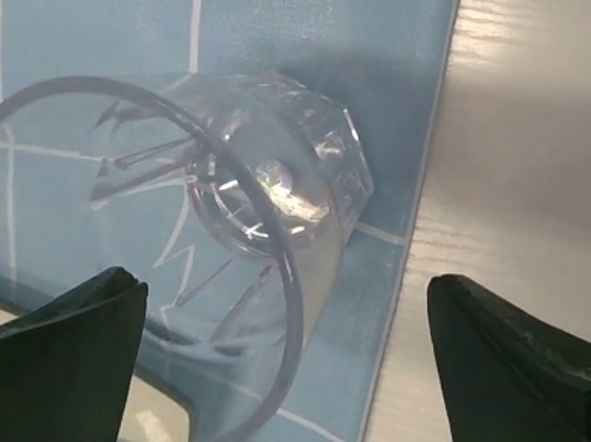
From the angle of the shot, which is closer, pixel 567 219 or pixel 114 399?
pixel 114 399

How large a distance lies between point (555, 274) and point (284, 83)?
3.99 inches

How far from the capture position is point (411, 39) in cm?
17.2

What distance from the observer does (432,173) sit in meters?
0.183

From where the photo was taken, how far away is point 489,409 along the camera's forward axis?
0.358ft

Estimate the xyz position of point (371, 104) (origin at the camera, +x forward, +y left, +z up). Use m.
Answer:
(0.183, -0.023, 0.036)

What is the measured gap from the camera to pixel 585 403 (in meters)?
0.074

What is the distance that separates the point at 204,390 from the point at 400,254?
9.2 centimetres

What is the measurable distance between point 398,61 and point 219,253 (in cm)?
8.9

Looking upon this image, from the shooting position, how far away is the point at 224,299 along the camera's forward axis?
214mm

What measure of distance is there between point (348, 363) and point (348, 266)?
1.46 inches

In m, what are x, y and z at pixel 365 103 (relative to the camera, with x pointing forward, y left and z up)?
(0.183, -0.021, 0.036)

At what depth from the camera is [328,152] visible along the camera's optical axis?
0.606ft

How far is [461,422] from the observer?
12.6 cm

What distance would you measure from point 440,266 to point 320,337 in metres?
0.052

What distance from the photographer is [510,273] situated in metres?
0.185

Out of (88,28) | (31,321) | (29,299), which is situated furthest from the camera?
(29,299)

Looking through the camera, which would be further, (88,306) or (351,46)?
(351,46)

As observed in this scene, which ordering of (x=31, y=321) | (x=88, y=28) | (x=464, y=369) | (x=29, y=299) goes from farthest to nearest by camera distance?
(x=29, y=299) > (x=88, y=28) > (x=464, y=369) > (x=31, y=321)

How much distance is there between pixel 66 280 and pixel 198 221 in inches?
2.89

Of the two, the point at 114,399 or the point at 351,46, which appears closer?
the point at 114,399

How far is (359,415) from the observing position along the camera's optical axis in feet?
0.724

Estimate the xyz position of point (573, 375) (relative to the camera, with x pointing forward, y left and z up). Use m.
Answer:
(0.082, -0.038, -0.021)
